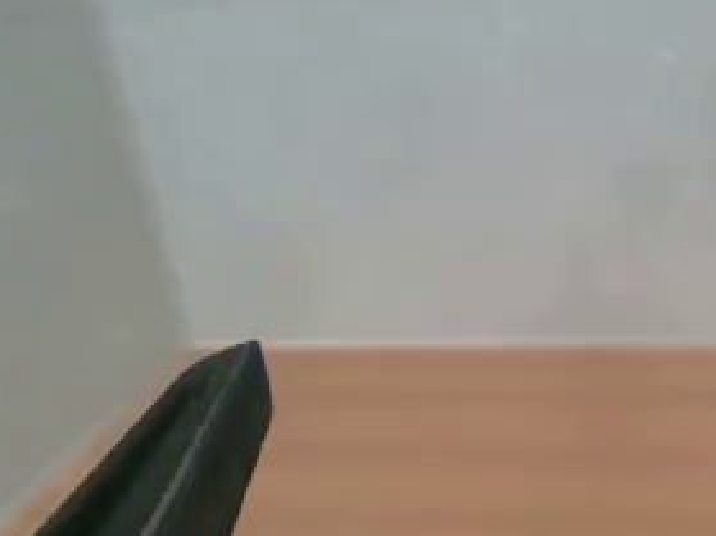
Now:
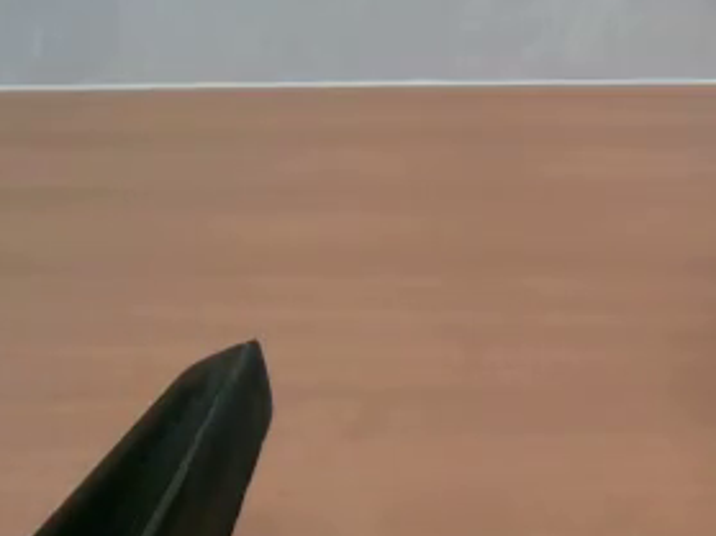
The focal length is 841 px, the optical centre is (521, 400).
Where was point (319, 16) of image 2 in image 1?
[481, 285]
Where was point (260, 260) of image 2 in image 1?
[433, 510]
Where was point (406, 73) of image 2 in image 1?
[551, 328]
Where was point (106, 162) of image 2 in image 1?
[304, 411]
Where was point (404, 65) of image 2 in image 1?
[549, 322]
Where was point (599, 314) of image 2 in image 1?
out of view
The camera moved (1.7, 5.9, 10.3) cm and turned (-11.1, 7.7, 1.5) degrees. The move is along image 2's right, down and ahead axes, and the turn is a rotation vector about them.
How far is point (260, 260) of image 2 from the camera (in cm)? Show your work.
Same point in image 1: (433, 510)
Lens distortion: small
With the camera's turn undone = (433, 510) rotated by (11.1, -7.7, -1.5) degrees = (318, 351)
Shift in y = 351 - 260 = 91 px
Pixels from centre = 351 - 400 = -49 px
Depth = (focal length * move down - pixels from centre * move ahead) / shift = (841 * 5.9 - (-49) * 10.3) / 91 = (4961.9 - (-504.7)) / 91 = 5466.6 / 91 = 60.1 cm
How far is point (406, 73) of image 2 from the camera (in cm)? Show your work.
Same point in image 1: (551, 328)
Lens distortion: small
With the camera's turn undone = (551, 328) rotated by (11.1, -7.7, -1.5) degrees = (432, 159)
Shift in y = 159 - 73 = 86 px
Pixels from centre = 159 - 400 = -241 px
Depth = (focal length * move down - pixels from centre * move ahead) / shift = (841 * 5.9 - (-241) * 10.3) / 86 = (4961.9 - (-2482.3)) / 86 = 7444.2 / 86 = 86.6 cm
